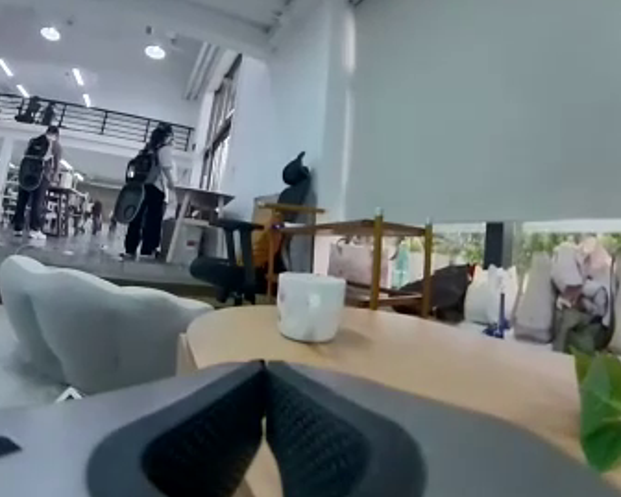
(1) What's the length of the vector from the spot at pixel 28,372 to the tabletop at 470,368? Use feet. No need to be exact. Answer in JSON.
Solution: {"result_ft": 4}
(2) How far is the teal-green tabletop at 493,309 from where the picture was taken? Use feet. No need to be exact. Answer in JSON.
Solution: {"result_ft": null}
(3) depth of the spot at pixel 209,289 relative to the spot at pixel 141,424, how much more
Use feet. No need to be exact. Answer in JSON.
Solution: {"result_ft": 7}
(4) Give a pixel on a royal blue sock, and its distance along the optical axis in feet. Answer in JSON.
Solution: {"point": null, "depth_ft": null}
